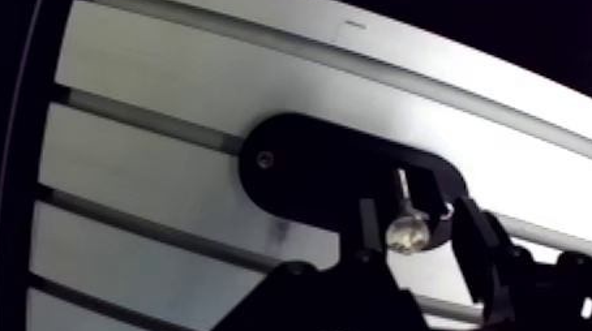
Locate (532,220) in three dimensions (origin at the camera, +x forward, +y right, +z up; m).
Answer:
(0.227, 0.117, -0.027)

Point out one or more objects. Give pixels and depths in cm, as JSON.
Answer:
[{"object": "small shiny bolt", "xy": [403, 227], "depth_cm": 17.3}]

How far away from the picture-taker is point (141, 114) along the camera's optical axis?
22.5 centimetres

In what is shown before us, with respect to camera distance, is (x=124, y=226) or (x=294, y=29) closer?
(x=294, y=29)

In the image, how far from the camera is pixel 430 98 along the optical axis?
0.728ft

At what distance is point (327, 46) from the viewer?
0.218 metres

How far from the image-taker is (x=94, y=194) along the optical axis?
22.6 centimetres

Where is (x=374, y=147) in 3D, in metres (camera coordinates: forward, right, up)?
(0.213, 0.034, 0.008)

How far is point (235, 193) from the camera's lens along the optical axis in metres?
0.225

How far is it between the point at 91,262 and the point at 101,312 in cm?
2.9

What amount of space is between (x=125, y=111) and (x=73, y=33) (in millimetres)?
46

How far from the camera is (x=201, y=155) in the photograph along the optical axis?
0.222m

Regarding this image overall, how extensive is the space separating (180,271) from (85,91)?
0.098 m

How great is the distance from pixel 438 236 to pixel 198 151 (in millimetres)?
114

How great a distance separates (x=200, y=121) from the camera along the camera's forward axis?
22.0 centimetres

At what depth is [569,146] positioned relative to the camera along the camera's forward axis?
226mm
